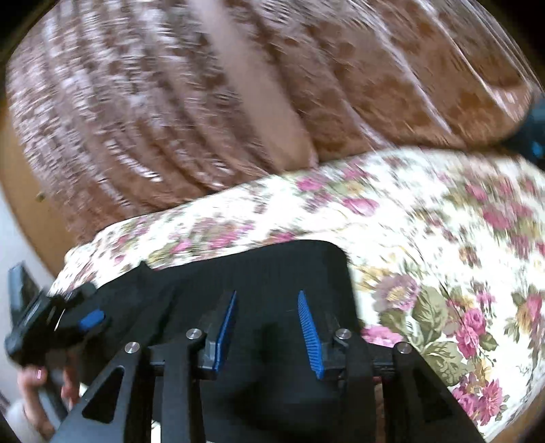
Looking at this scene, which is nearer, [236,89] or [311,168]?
[236,89]

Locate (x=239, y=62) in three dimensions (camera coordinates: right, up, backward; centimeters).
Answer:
(-6.1, 37.0, -32.8)

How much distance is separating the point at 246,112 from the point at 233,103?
0.05 metres

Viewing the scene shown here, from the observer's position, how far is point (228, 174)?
1.906 feet

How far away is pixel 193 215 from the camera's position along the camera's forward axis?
50.3cm

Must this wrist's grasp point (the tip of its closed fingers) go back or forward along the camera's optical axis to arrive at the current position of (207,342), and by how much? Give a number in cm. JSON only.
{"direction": "back", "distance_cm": 5.6}

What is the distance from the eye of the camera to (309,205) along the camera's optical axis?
14.96 inches

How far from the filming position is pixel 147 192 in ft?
1.98

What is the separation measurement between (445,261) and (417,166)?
0.28 m

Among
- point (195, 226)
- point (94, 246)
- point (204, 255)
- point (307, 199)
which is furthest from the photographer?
point (94, 246)

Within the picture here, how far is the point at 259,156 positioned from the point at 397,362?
21.10 inches

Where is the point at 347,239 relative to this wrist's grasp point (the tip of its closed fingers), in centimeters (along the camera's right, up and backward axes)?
(11.0, 3.4, -15.2)

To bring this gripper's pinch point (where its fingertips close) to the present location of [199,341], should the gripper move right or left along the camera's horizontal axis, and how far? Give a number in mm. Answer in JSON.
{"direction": "left", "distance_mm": 29}

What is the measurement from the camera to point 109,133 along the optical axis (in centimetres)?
43.6

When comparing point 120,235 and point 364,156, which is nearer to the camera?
point 364,156

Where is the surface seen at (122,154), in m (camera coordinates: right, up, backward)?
(-0.440, 0.250, -0.488)

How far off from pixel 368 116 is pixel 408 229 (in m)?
0.38

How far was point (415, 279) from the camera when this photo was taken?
0.19 metres

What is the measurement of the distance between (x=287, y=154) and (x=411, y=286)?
0.41m

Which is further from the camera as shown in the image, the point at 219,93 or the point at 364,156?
the point at 364,156

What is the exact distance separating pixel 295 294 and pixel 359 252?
11.7cm

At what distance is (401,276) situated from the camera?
0.668ft

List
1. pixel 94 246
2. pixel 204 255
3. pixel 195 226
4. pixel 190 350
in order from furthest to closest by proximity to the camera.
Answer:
pixel 94 246
pixel 195 226
pixel 204 255
pixel 190 350

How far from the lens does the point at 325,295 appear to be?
0.591 feet

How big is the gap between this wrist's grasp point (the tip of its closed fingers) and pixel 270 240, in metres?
0.20

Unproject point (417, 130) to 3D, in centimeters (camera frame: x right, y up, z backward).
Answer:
(38.9, 28.0, -39.3)

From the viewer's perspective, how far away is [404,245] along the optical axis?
0.24 meters
